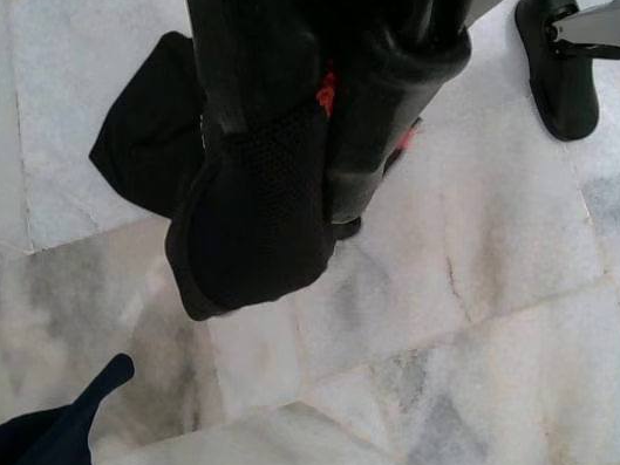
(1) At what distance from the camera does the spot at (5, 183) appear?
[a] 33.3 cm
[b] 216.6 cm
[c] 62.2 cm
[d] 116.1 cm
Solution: c
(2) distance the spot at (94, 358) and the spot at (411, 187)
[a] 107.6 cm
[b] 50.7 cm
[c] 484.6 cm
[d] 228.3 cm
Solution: b
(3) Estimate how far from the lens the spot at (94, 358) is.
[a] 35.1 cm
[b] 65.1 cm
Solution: b
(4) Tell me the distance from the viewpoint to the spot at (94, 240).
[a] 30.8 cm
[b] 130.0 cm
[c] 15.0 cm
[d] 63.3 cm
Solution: d
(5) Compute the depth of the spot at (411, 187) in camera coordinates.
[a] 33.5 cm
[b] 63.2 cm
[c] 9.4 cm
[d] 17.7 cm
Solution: b
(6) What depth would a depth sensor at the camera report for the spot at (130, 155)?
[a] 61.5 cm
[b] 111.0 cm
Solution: a
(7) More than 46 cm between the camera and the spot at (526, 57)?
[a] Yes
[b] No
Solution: a
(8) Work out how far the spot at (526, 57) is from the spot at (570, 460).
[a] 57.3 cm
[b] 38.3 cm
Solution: a
